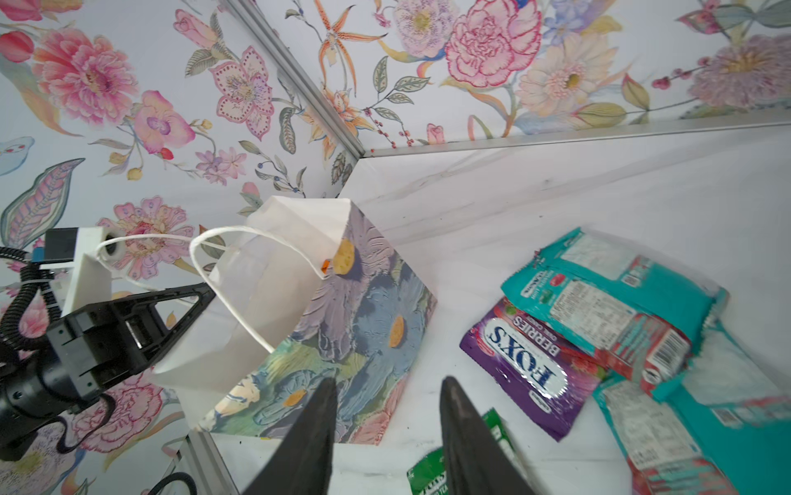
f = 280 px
Question: If I crop the image to keep only what lies right of the gripper, will the green packet seen at x=427, y=477 still be in the crop?
Answer: Yes.

Question: In a selfie-style mirrored version of this photo, is the purple packet seen at x=548, y=375 on the left side?
Answer: Yes.

Question: With x increasing to the right across the image, is the x-coordinate of the purple packet seen at x=548, y=375 less than that of the green packet seen at x=427, y=477?
Answer: No.

